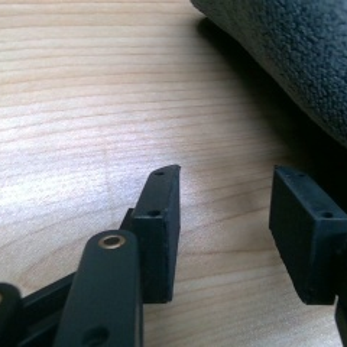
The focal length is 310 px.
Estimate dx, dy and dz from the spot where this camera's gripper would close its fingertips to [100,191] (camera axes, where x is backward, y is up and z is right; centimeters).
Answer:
(-2.3, 0.0, -4.9)

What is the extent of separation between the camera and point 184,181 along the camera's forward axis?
14.6cm

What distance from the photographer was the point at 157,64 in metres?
0.168

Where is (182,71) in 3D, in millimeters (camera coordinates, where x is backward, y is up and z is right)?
(-170, 55, 5)

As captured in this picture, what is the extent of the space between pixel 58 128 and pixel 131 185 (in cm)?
4.1

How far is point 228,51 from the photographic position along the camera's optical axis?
0.184 metres

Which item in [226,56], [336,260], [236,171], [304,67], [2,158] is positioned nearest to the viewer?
[336,260]

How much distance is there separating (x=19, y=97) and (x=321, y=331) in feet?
0.554

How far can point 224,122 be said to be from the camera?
16.2cm

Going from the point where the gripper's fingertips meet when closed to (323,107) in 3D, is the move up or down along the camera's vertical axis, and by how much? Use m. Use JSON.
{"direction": "up", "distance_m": 0.032}

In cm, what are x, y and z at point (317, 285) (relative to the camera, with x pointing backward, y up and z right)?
(-7.4, -2.7, 3.5)

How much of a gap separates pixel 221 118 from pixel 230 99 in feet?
0.048

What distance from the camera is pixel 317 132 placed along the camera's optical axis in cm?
17.4

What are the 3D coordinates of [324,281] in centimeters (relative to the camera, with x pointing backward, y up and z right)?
(-7.4, -2.6, 3.7)

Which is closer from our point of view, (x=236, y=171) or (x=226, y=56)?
(x=236, y=171)

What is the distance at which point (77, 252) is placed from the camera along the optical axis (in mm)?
125

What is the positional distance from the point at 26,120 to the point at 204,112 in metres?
0.083

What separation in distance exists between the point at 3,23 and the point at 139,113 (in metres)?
0.078

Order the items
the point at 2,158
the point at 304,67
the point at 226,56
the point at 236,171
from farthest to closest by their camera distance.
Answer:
the point at 226,56, the point at 236,171, the point at 2,158, the point at 304,67

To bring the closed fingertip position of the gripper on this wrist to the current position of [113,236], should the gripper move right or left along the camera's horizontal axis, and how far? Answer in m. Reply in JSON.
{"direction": "left", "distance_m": 0.031}

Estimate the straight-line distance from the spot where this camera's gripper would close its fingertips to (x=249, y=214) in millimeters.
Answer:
40

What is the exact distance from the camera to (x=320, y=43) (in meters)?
0.104

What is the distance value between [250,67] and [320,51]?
0.269 ft

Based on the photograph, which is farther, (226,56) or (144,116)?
(226,56)

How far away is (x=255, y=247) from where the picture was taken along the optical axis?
0.460 ft

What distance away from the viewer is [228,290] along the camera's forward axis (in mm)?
131

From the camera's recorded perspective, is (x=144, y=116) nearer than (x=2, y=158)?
No
